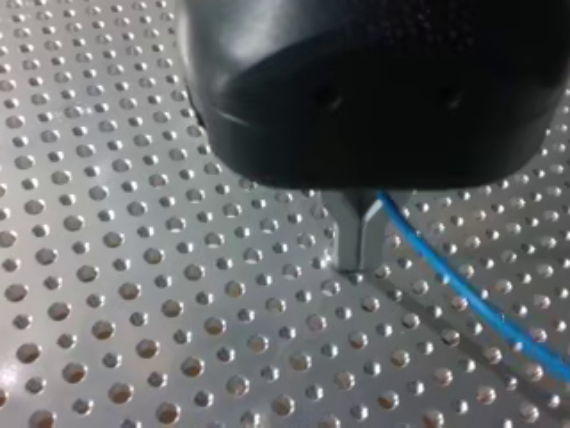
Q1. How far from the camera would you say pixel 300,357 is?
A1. Around 9.1 inches

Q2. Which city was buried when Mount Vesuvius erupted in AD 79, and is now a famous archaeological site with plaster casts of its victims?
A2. That city was Pompeii.

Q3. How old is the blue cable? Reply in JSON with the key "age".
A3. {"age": "can't tell from the photo"}

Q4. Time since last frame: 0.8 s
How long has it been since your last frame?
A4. It has been 0.8 s since my last frame.

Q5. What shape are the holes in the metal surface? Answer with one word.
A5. Round

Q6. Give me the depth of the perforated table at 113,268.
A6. Around 9.7 inches

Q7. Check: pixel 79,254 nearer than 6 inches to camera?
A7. Nope

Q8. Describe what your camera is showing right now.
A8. A rounded black part with a grey piece sticking out below it is seen over a silver metal surface full of holes, with a blue cable running off to the right.

